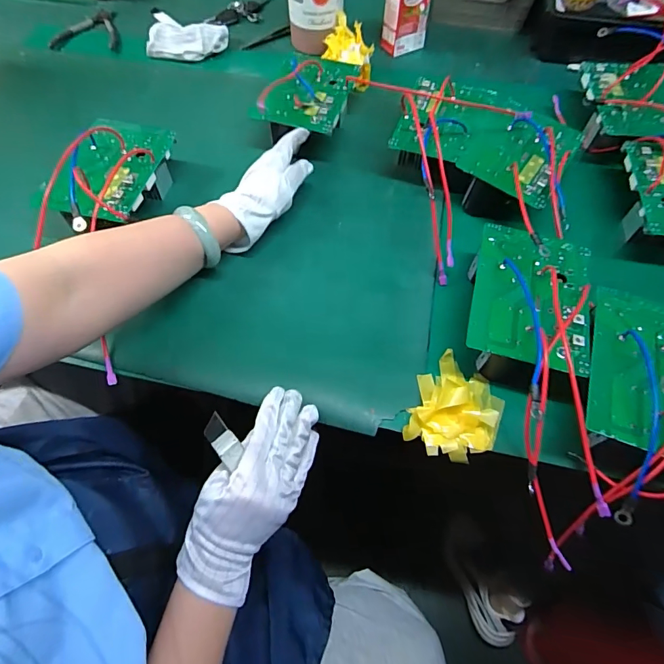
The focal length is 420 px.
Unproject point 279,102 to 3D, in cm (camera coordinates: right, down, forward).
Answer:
(-6.8, -30.0, 55.2)

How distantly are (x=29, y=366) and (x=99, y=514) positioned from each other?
16.6 cm

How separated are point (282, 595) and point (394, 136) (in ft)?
1.840

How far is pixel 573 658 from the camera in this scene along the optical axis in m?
0.827

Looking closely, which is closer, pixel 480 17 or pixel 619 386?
pixel 619 386

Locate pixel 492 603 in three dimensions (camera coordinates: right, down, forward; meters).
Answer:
(0.309, 0.523, 0.815)

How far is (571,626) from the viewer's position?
848mm

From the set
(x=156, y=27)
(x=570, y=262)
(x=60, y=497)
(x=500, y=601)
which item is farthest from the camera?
(x=500, y=601)

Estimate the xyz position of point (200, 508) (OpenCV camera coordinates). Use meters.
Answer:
(-0.113, 0.151, 0.362)

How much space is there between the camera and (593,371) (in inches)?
14.76

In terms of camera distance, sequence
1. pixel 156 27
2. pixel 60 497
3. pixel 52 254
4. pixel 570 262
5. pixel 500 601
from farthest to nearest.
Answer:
pixel 500 601 → pixel 156 27 → pixel 570 262 → pixel 52 254 → pixel 60 497

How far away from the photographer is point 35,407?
1.611ft

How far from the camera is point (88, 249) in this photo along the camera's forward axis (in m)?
0.369

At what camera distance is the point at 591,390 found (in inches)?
14.33

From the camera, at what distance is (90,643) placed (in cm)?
27.5

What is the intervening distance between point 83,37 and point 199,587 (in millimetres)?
862

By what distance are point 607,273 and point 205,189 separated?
0.495m

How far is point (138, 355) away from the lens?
432 millimetres

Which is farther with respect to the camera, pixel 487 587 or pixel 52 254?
pixel 487 587

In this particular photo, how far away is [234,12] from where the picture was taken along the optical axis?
75.7 centimetres

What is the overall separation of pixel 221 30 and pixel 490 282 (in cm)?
61.5

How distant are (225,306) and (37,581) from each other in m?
0.282
